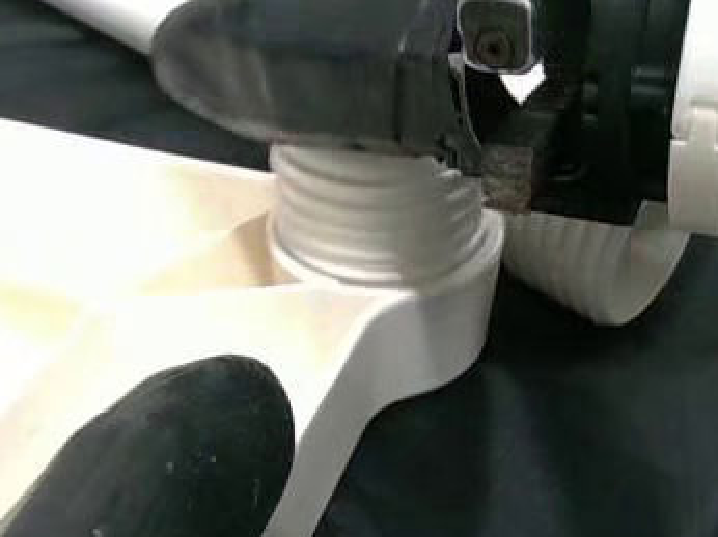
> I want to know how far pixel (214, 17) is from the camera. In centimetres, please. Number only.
14.5
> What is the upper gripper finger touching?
A white ribbed cylindrical part
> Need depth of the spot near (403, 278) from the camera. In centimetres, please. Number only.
18.5
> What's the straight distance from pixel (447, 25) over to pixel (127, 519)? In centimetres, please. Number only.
8.4
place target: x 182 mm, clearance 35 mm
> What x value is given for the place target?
The place target's x value is 182 mm.
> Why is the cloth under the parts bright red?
It isn't red, it's black or very dark
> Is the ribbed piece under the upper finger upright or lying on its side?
Upright
